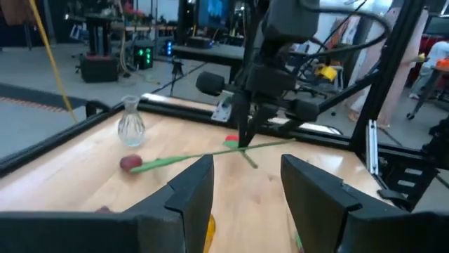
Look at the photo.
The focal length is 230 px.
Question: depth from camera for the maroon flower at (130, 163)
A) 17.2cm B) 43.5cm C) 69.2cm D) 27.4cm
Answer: B

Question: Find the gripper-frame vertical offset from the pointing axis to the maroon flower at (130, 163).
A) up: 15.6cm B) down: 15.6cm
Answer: B

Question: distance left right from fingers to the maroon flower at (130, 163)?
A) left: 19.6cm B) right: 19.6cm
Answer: A

